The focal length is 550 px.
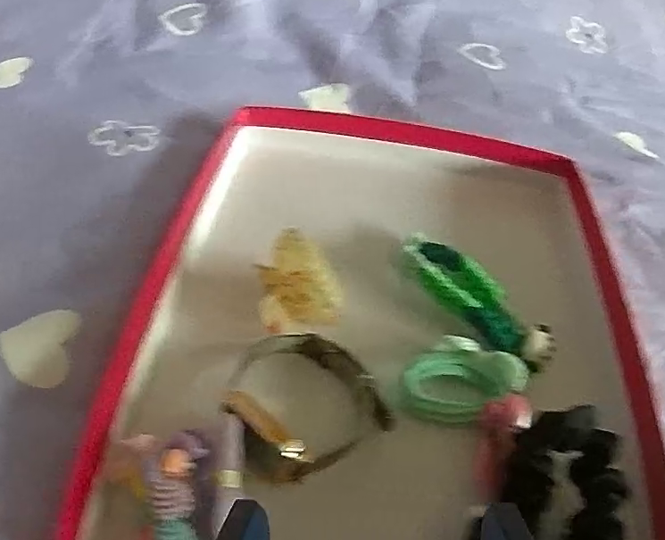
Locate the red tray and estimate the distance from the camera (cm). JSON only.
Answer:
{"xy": [613, 289], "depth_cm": 24.3}

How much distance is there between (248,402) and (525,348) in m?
0.121

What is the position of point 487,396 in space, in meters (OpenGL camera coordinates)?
(0.063, -0.050, -0.213)

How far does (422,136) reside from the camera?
328 millimetres

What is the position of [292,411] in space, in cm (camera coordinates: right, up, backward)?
(-1.6, -5.3, -20.5)

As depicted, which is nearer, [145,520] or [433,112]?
[145,520]

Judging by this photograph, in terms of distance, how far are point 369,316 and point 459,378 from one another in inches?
2.00

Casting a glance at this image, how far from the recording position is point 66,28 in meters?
0.382

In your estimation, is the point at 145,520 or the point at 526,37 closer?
the point at 145,520

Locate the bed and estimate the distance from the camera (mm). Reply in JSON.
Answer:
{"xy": [42, 56], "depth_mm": 360}

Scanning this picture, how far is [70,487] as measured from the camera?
0.499ft

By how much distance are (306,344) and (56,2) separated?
0.390 m

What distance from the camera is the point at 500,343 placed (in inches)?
8.98

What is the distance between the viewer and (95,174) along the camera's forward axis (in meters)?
0.286

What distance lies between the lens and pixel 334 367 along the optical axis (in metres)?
0.221

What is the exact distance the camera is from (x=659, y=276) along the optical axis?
0.296 m

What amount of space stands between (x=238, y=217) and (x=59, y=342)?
115mm

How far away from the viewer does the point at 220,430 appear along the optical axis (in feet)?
0.588

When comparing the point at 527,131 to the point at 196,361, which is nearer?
the point at 196,361
